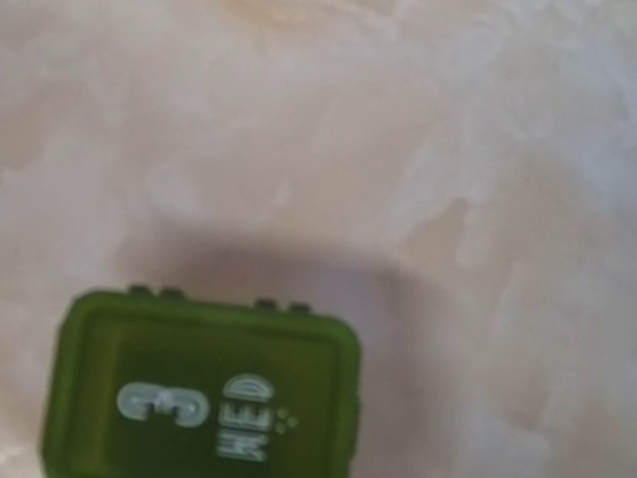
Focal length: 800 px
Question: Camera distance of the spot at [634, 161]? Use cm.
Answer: 14.1

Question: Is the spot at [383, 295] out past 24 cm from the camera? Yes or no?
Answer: No.

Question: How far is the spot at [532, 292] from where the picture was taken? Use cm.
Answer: 13.4

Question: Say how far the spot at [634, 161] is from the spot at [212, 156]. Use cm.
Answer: 7.6

